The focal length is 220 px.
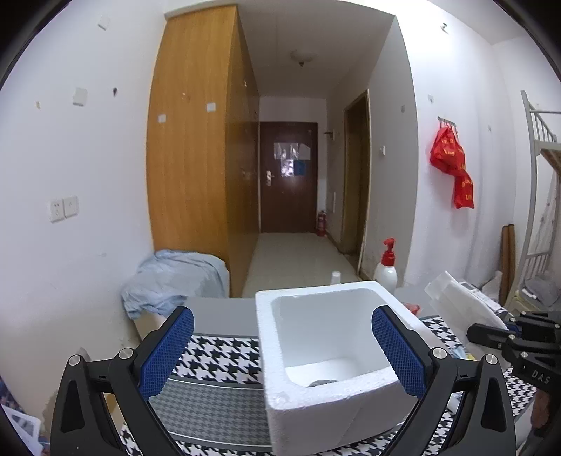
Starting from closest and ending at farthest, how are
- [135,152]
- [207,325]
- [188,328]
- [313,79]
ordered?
1. [188,328]
2. [207,325]
3. [135,152]
4. [313,79]

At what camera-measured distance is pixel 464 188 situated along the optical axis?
1124 millimetres

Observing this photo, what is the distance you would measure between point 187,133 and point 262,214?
2.746 m

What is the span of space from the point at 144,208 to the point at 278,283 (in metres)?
1.458

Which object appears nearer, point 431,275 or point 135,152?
point 135,152

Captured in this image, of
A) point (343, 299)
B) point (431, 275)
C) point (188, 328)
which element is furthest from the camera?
point (431, 275)

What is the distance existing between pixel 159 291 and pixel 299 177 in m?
3.216

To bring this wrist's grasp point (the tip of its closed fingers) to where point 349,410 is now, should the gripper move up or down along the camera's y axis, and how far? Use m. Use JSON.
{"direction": "down", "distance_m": 0.103}

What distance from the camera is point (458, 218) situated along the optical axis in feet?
4.185

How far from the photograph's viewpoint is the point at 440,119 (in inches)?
41.30

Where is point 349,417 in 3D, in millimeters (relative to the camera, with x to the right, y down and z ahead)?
(59, 153, 138)

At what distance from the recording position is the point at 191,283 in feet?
3.594

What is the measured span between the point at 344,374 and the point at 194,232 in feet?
4.371

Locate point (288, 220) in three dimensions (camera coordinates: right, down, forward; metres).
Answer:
(0.109, -0.431, 3.946)

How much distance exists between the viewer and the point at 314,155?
141.53 inches

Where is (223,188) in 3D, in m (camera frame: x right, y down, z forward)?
(-0.373, -0.349, 1.303)

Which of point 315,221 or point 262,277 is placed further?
point 315,221

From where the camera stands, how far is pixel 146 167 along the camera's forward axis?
4.006 feet

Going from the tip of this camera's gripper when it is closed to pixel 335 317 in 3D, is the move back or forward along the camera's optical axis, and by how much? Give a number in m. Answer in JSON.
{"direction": "forward", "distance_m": 0.161}

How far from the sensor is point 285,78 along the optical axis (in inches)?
98.69

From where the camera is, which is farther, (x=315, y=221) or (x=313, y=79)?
(x=315, y=221)

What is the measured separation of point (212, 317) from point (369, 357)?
1.160 ft

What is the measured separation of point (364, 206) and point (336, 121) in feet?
5.177

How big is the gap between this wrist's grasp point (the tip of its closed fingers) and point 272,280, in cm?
214.4

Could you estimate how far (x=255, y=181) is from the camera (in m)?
3.170

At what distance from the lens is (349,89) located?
7.122ft

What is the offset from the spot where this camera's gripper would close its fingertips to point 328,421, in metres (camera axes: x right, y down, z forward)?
(0.039, 0.116, 0.003)
